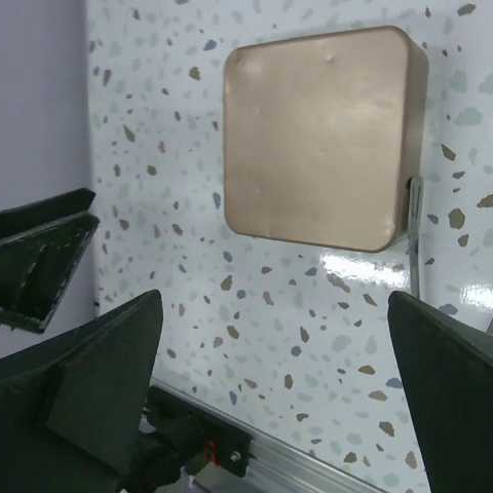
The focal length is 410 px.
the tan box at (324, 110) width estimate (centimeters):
19
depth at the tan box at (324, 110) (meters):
0.35
